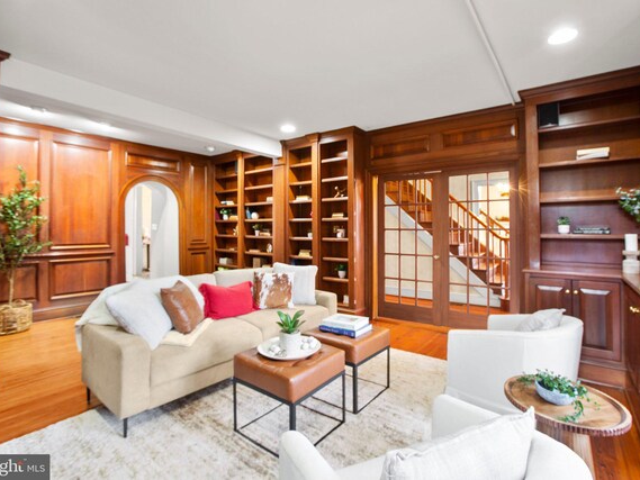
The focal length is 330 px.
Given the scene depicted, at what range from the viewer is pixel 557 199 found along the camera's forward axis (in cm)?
322

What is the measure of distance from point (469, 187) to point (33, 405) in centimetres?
477

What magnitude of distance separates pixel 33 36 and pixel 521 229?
15.8 ft

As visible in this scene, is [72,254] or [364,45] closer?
[364,45]

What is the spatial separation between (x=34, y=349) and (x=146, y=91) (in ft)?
9.99

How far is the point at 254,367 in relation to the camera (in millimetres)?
2088

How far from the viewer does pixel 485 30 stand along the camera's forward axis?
233 cm

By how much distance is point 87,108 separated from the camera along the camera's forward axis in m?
3.36

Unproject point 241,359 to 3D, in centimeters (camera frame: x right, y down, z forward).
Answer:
(-51, 77, 219)

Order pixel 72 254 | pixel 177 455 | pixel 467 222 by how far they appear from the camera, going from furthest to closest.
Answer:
pixel 72 254 > pixel 467 222 > pixel 177 455

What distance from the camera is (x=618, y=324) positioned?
275cm

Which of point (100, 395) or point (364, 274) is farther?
point (364, 274)

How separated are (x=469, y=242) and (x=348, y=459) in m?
3.18

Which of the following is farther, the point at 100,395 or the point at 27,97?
the point at 27,97

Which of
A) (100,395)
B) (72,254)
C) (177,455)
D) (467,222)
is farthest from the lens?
(72,254)

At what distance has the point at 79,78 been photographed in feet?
10.7

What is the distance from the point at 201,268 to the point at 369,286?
139 inches

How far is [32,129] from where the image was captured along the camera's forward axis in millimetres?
4702

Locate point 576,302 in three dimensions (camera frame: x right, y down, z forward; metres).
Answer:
(2.32, 0.57, 2.94)

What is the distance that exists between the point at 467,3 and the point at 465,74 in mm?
1073

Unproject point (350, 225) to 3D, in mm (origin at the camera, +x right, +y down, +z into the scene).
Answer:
(433, -203, 4679)

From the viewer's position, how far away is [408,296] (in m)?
4.74

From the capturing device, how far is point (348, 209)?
469 centimetres
